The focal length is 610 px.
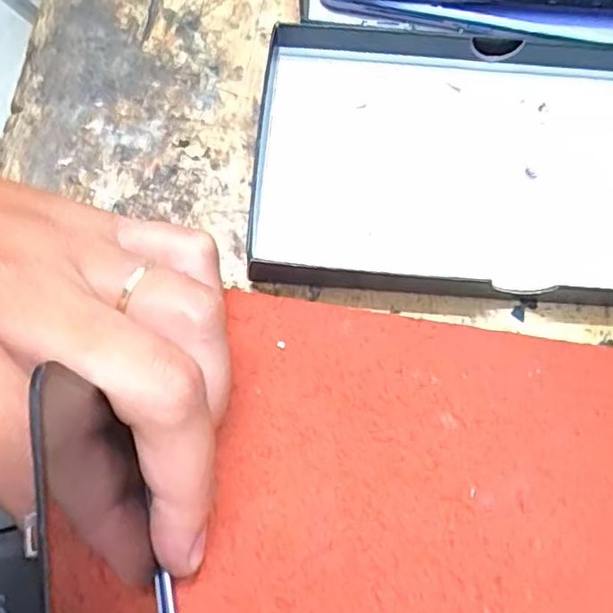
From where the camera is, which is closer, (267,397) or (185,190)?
(267,397)

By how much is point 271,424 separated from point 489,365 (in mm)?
71

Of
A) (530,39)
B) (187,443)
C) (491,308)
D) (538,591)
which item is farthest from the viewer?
(530,39)

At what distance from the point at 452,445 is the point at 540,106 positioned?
0.135 meters

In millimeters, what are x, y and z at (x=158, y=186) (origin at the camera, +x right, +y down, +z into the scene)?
(-54, -44, 220)

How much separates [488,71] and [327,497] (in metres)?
0.170

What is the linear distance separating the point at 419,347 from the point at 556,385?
0.144 feet

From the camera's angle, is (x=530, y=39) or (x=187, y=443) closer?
(x=187, y=443)

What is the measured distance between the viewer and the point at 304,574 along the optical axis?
0.171 m

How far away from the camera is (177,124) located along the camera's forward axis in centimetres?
23.1

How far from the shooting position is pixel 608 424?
0.185 metres

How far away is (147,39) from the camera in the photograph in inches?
9.62

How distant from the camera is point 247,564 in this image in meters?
0.172

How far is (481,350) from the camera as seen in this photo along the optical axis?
194 millimetres

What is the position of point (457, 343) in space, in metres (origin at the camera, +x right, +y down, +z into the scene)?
(0.049, 0.012, 0.195)

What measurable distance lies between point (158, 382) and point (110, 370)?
0.012m

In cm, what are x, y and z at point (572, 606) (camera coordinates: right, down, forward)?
(7.3, 8.2, 16.8)

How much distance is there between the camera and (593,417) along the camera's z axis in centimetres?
18.6

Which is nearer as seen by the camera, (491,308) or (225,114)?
(491,308)

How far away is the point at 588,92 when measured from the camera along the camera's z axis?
0.232 metres

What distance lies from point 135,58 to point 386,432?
17.6cm

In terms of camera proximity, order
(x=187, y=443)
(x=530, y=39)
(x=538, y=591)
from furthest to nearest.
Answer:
(x=530, y=39)
(x=538, y=591)
(x=187, y=443)

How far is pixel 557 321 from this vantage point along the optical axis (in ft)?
0.667
